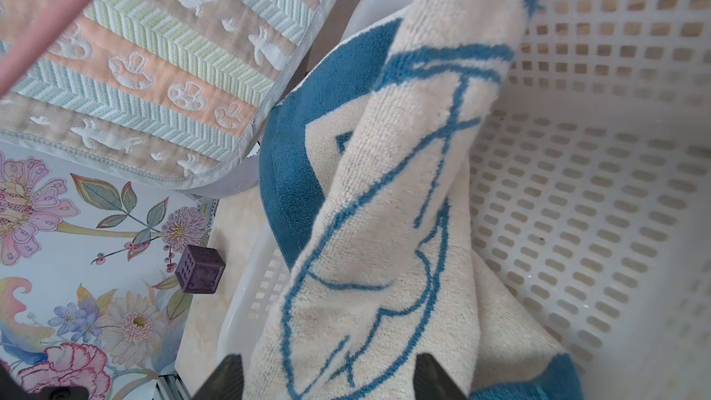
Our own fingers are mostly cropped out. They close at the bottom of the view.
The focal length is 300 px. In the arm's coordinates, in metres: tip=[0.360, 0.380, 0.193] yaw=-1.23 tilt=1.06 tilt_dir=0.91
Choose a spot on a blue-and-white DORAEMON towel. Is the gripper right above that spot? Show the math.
Blue-and-white DORAEMON towel: at (356, 285)
Where the gripper would land: (477, 353)
Offset right in the image ≈ -0.012 m
Offset up in the image ≈ 0.031 m
Image right, in the arm's axes = (cos(yaw), sin(yaw)) = (cos(-1.23), sin(-1.23)) = (0.334, -0.942)
Image up, in the arm's axes = (-sin(yaw), cos(yaw)) = (0.942, 0.334)
Move = offset right · image right + offset up · image up = -0.012 · (0.334, -0.942) + 0.031 · (0.942, 0.334) = (0.025, 0.022) m
New position = tip + move = (0.360, 0.380) + (0.025, 0.022) = (0.385, 0.402) m
Distance to move = √(0.025² + 0.022²) = 0.033 m
Lined up (within 0.02 m)? 0.033 ≥ 0.02, so no
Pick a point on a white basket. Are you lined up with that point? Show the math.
White basket: at (615, 156)
Where the gripper would land: (477, 353)
Offset right in the image ≈ 0.090 m
Offset up in the image ≈ 0.110 m
Image right, in the arm's axes = (cos(yaw), sin(yaw)) = (cos(-1.23), sin(-1.23)) = (0.334, -0.942)
Image up, in the arm's axes = (-sin(yaw), cos(yaw)) = (0.942, 0.334)
Move = offset right · image right + offset up · image up = 0.090 · (0.334, -0.942) + 0.110 · (0.942, 0.334) = (0.134, -0.048) m
New position = tip + move = (0.360, 0.380) + (0.134, -0.048) = (0.494, 0.332) m
Distance to move = √(0.134² + (-0.048)²) = 0.142 m
Lined up (within 0.02 m)? 0.142 ≥ 0.02, so no
